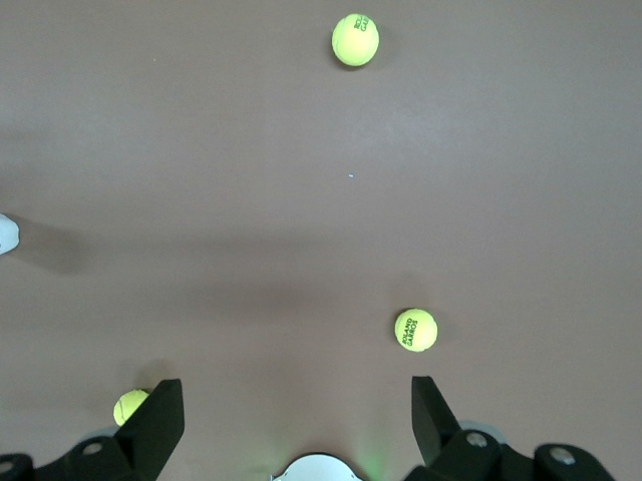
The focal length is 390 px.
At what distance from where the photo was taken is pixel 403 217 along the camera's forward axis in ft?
2.109

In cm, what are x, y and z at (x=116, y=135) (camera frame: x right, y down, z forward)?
(-34.2, -17.6, 63.8)

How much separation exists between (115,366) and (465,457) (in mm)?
770

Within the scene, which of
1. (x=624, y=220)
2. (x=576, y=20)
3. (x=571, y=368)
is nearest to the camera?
(x=576, y=20)

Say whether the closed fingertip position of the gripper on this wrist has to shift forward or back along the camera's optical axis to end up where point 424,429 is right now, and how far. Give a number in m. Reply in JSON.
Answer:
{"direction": "back", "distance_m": 0.030}

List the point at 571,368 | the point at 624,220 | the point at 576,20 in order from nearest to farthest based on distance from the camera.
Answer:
the point at 576,20, the point at 624,220, the point at 571,368

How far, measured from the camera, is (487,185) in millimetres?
627

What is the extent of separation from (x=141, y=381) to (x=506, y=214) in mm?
713

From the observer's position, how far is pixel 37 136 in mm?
644

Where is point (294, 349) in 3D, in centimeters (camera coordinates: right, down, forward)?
(-5.2, 19.2, 69.4)

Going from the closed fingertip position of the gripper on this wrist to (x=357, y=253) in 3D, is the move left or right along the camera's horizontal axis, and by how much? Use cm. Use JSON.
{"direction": "right", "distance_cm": 6.9}

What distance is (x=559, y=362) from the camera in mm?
677

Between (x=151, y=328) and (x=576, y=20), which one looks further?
(x=151, y=328)

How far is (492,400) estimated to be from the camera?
69.6 cm

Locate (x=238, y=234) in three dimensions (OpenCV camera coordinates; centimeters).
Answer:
(-14.4, -1.2, 66.0)

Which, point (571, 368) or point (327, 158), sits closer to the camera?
point (327, 158)

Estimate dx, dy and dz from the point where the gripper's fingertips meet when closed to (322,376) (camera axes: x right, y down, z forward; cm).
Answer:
(0.9, 18.3, 53.8)

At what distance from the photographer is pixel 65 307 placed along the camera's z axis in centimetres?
69.9

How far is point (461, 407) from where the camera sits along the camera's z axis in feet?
2.299

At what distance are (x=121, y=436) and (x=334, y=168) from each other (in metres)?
0.554

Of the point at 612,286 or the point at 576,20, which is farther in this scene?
the point at 612,286

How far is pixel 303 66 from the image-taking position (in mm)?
606

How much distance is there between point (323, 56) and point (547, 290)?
53.3 centimetres

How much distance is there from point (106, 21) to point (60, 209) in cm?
31.9

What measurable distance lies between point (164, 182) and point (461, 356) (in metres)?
0.595

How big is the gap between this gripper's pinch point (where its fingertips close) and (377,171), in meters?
0.508

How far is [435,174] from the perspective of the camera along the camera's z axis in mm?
628
